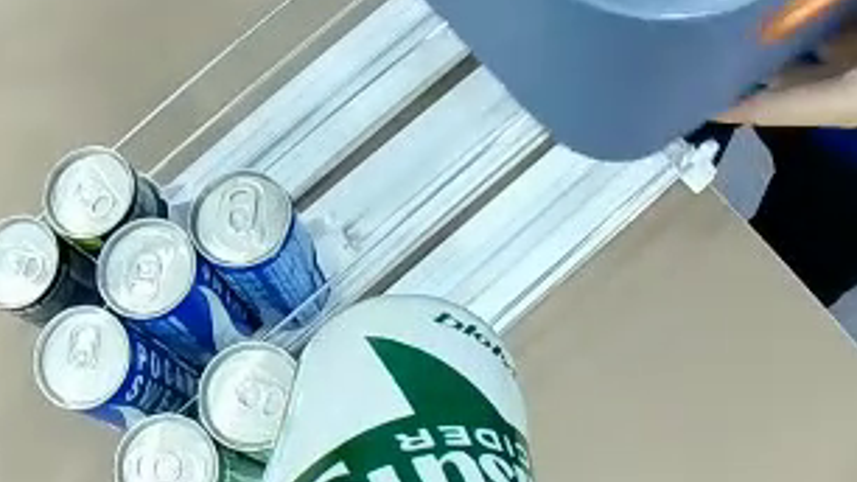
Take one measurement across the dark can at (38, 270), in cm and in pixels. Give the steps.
True span ≈ 4.6 cm
Opposite edges: (9, 310), (61, 241)
Apparent span = √((61 - 9)² + (310 - 241)²) = 86 px
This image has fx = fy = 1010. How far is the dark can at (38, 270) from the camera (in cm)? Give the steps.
Depth = focal length × true span / apparent span = 1010 × 4.6 / 86 = 54.0 cm
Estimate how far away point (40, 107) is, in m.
0.680
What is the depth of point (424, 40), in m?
0.646
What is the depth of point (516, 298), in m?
0.603
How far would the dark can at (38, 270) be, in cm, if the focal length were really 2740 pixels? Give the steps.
Depth = focal length × true span / apparent span = 2740 × 4.6 / 86 = 146.6 cm
